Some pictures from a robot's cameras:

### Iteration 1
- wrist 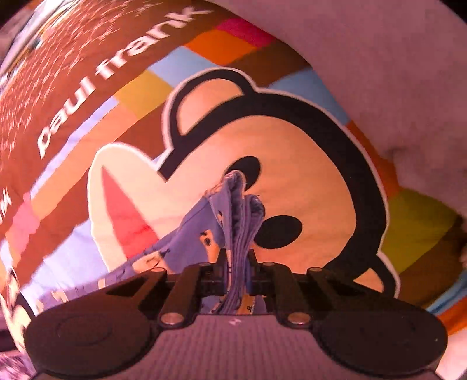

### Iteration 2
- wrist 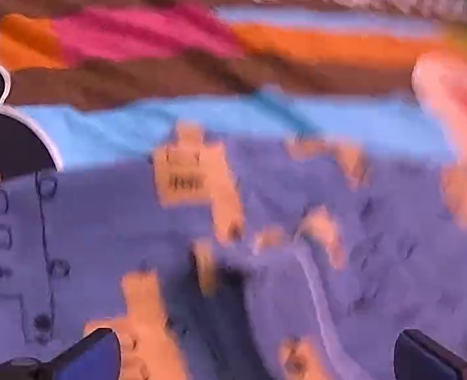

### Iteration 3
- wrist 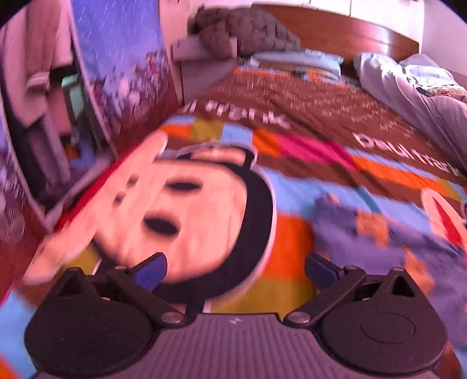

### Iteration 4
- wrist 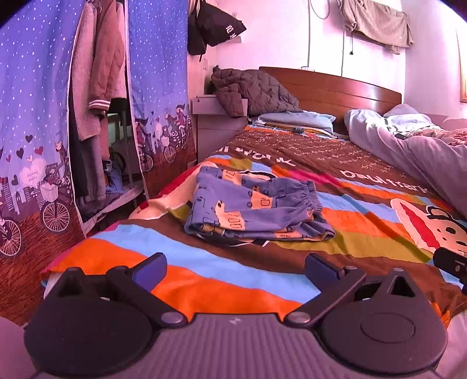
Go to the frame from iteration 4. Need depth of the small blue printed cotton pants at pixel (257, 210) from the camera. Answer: The depth is 0.333 meters.
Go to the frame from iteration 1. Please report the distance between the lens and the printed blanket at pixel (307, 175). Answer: Depth: 0.200 meters.
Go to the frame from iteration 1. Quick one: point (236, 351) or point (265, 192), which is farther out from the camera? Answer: That's point (265, 192).
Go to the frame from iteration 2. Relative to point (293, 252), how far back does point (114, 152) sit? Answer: Point (114, 152) sits 0.068 meters further back.
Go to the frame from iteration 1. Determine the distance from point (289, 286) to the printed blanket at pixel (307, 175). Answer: Just about 0.142 meters.
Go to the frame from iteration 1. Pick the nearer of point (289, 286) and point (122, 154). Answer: point (289, 286)
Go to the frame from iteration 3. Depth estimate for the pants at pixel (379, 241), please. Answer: 0.194 meters.
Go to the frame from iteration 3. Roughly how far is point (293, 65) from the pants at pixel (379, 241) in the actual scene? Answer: Straight line: 1.337 meters.
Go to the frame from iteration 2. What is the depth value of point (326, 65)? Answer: I'd say 0.388 meters.
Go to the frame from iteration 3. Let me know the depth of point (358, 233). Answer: Looks like 0.203 meters.
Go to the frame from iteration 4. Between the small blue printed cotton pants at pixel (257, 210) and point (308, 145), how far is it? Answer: 0.880 meters
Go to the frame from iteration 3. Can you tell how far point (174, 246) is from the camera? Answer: 0.205 meters, roughly.
